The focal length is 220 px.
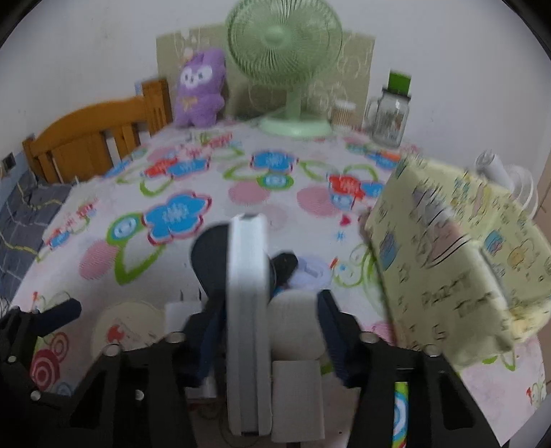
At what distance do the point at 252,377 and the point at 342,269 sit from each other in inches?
5.11

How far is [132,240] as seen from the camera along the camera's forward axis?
20.4cm

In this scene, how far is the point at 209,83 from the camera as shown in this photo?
43.3 centimetres

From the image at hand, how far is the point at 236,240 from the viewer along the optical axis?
12.1cm

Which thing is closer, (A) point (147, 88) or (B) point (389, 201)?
(B) point (389, 201)

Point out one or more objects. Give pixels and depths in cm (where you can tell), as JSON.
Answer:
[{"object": "purple plush", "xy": [200, 90], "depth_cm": 43.3}, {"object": "black disc", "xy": [211, 259]}, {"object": "white remote", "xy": [247, 316], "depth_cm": 9.9}, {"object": "glass jar", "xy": [390, 115]}, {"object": "green fan", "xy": [284, 61], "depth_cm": 30.7}, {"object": "white round plug adapter", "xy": [297, 338], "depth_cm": 12.4}]

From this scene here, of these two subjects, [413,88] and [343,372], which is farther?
[413,88]

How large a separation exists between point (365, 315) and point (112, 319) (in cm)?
20.8

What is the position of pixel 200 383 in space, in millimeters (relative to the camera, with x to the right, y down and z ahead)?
(-27, 57, 61)

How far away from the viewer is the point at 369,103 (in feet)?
1.68

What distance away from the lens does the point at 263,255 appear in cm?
11.7

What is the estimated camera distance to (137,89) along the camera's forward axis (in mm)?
492

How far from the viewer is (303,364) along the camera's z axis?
9.6 cm

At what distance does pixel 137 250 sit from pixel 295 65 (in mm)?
369

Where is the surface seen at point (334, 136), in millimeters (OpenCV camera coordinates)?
(134, -199, 461)

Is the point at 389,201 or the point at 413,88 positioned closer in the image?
the point at 389,201

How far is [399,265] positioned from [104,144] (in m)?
0.90

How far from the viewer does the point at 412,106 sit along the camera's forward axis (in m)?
0.49
